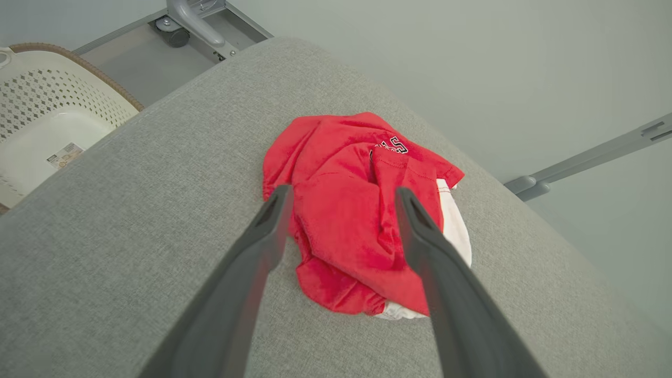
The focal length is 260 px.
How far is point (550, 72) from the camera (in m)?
0.462
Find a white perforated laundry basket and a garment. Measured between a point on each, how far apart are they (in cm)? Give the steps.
White perforated laundry basket: at (48, 121), depth ≈ 46.5 cm
Garment: at (357, 226), depth ≈ 19.7 cm
Offset in the image plane ≈ 58.7 cm
Depth offset = 46.5 − 19.7 = 26.8 cm
Total distance = √(offset in the image plane² + depth offset²) = √(58.7² + 26.8²) = 64.5 cm
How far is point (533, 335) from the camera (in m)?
0.263
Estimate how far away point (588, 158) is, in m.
0.546
